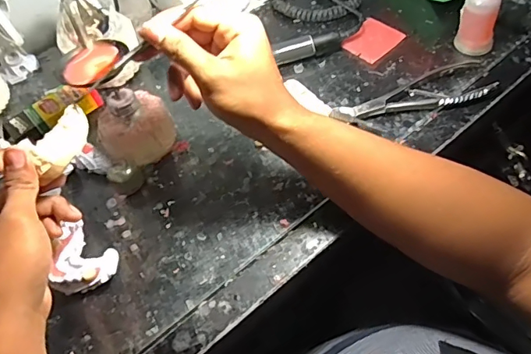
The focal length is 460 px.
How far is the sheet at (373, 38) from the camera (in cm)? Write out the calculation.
Edge pixels: (341, 46), (406, 35)
True size ≈ 8.3 cm
Size in the image = √((406 − 341)² + (46 − 35)²) = 66 px
Distance = focal length × true size ÷ size in the image = 460 × 8.3 ÷ 66 = 57.8 cm
